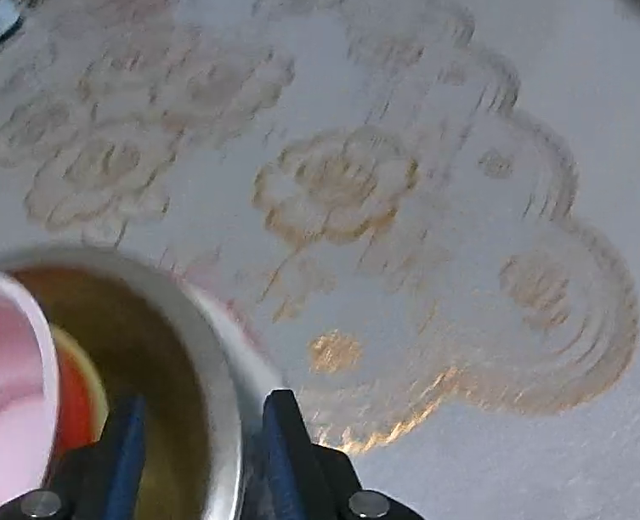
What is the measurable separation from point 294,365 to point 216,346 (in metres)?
0.081

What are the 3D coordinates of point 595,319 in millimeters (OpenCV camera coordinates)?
(126, 25, 212)

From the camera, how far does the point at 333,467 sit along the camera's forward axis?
3.47 inches

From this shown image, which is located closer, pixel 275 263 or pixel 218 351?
pixel 218 351

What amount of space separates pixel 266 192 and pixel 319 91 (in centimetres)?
10.3

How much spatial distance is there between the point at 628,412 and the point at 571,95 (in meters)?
0.217

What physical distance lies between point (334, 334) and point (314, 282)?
3.0cm

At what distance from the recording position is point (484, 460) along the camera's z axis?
7.14 inches

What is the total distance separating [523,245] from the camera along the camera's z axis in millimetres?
242

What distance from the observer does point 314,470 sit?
8.6 centimetres

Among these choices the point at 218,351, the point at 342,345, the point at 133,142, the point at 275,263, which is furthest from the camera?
the point at 133,142

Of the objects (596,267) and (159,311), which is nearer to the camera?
(159,311)

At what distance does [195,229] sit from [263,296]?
0.203 ft

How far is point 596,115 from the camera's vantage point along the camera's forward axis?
0.979ft

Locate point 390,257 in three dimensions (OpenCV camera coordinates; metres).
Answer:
(0.034, -0.001, 0.248)

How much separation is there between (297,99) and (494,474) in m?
0.262

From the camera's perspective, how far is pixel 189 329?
5.67 inches

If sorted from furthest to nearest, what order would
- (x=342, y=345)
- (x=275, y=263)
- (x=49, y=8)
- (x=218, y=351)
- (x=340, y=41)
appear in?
(x=49, y=8) → (x=340, y=41) → (x=275, y=263) → (x=342, y=345) → (x=218, y=351)

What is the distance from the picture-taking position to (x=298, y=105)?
338mm

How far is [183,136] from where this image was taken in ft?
1.095

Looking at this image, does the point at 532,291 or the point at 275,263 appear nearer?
the point at 532,291

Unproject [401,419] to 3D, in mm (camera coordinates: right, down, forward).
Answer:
(34, 61, 197)

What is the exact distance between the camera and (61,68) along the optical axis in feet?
1.482
